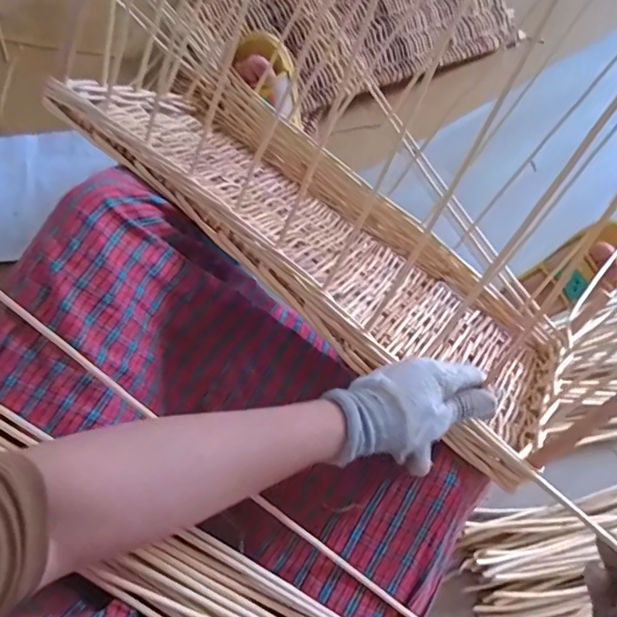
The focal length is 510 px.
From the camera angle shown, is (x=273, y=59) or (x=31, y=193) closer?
(x=273, y=59)

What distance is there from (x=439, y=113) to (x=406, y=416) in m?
0.733

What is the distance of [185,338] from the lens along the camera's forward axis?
532 mm

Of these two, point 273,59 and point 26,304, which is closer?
point 26,304

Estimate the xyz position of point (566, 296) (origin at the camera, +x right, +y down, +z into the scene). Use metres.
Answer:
(0.378, -0.017, 0.734)

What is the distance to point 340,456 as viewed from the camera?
1.230 ft

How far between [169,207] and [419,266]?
343 mm

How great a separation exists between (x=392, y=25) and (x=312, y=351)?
66.4 centimetres

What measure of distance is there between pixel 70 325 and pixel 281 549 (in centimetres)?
26.9

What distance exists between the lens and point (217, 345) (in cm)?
56.4

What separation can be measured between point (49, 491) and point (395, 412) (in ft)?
0.771

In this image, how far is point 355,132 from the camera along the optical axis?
897mm

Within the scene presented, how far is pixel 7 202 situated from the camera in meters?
0.839

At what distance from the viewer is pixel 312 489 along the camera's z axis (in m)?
0.465

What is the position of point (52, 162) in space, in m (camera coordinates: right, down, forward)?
(-0.425, -0.242, 0.857)

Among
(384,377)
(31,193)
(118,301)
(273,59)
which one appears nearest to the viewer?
(384,377)

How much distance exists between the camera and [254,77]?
746mm

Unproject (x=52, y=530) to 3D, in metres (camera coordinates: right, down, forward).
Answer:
(-0.146, 0.127, 0.289)

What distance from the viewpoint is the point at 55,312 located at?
1.430 feet

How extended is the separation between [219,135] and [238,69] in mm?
98

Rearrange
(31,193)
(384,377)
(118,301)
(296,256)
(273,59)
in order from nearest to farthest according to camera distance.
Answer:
(384,377), (118,301), (296,256), (273,59), (31,193)

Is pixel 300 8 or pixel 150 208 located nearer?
pixel 150 208

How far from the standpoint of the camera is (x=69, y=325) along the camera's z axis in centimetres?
43.7
